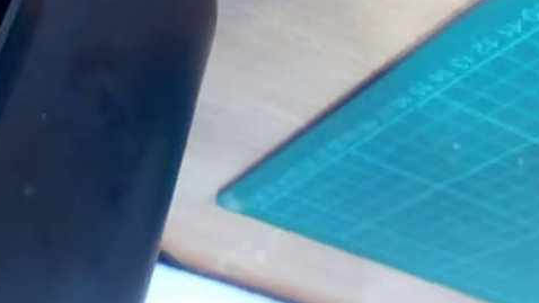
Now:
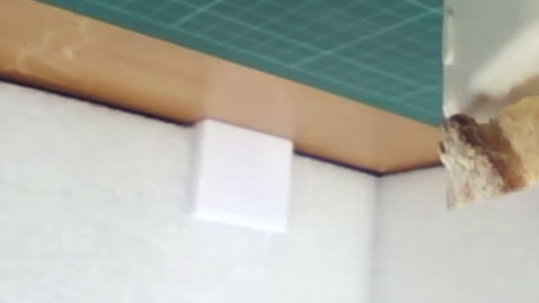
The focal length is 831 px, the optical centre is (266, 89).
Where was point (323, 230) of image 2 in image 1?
out of view
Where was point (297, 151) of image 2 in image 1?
out of view
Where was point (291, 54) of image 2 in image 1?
[435, 261]
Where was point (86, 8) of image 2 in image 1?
[280, 222]
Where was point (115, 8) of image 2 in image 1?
[301, 222]
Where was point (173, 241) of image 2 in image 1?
out of view
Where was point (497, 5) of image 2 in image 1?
out of view
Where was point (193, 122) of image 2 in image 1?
out of view
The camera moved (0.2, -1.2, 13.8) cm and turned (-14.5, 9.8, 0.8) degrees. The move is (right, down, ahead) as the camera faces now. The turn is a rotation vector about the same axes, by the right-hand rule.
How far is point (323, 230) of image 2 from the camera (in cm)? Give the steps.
Same point in image 1: out of view, so can't triangulate
Depth by eye ≈ 61.6 cm
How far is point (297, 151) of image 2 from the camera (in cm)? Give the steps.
Same point in image 1: out of view, so can't triangulate
Depth by eye ≈ 61.4 cm
